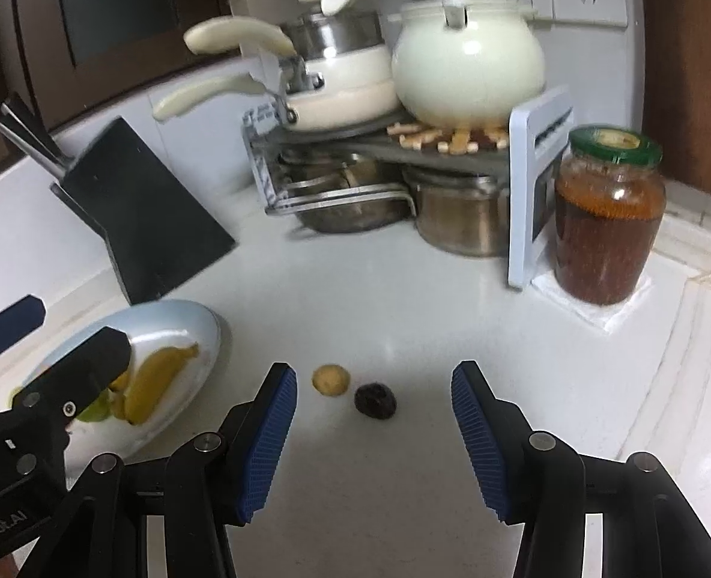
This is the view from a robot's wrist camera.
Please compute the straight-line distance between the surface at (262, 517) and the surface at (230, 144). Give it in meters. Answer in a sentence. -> They're about 0.508m apart.
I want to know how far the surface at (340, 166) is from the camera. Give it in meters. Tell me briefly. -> 0.412m or so.
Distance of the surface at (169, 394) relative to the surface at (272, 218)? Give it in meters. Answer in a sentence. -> My estimate is 0.332m.
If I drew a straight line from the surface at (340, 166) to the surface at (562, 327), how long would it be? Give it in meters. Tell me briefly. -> Straight line: 0.292m.
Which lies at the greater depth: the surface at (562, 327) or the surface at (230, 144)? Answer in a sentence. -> The surface at (230, 144) is deeper.
